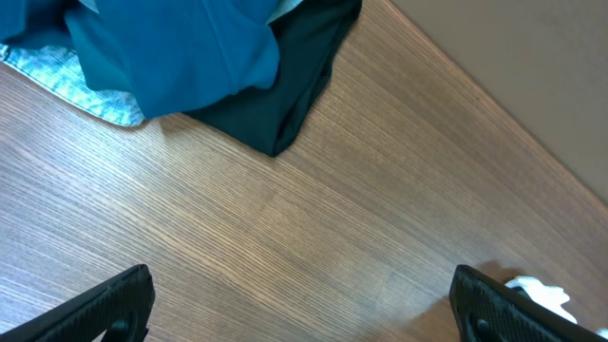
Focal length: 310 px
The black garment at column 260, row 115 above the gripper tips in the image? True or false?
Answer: True.
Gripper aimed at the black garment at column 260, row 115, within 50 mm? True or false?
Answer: true
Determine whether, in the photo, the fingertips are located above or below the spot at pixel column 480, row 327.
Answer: The fingertips appear above the spot at pixel column 480, row 327 in the photo.
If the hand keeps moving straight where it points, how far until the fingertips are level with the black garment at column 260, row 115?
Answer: The black garment at column 260, row 115 is 201 mm ahead.
